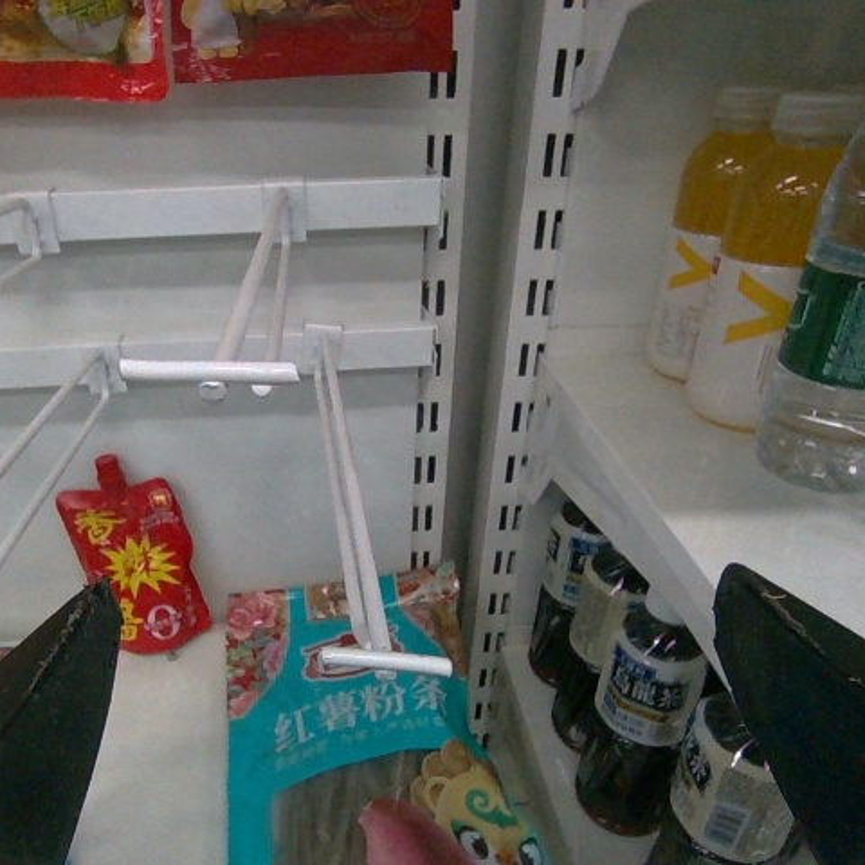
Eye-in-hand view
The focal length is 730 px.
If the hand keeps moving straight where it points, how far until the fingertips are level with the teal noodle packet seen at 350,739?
25 cm
